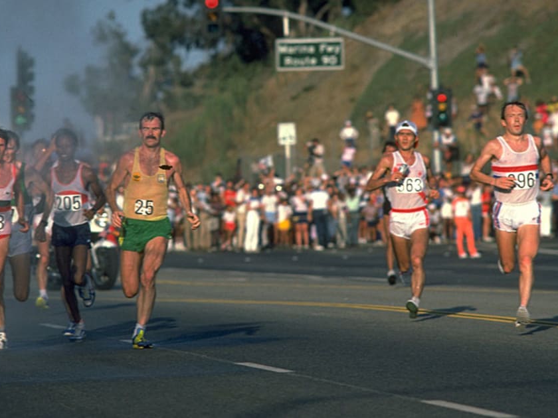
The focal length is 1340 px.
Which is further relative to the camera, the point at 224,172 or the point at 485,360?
the point at 224,172

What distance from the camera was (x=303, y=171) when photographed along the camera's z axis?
44.0 meters

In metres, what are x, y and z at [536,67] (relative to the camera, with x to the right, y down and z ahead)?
(10.30, -5.68, 53.89)

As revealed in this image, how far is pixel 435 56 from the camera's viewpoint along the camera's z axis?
3590 cm

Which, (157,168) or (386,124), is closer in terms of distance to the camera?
(157,168)

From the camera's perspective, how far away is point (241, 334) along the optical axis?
12.8 meters

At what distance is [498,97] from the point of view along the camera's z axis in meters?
46.4

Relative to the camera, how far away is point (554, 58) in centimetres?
5390

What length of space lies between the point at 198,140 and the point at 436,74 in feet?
101

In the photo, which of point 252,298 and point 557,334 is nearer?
point 557,334

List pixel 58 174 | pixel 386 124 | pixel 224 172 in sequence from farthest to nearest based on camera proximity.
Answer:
pixel 224 172, pixel 386 124, pixel 58 174

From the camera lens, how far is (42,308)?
17.1 meters

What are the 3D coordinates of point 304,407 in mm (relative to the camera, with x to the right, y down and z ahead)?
(156, 1214, 8198)

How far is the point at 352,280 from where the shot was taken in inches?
864

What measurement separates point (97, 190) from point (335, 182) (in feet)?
77.1

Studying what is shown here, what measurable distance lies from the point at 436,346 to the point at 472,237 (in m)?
17.0

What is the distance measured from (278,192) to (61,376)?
25.3m

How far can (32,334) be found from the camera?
536 inches

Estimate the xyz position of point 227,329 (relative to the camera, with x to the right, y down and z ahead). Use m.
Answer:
(-0.52, 1.21, 13.49)

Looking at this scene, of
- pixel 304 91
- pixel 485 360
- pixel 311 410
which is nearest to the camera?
pixel 311 410

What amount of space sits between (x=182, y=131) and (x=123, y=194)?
55963 mm

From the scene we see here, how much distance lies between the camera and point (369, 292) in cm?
1850

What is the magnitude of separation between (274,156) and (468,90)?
43.2ft
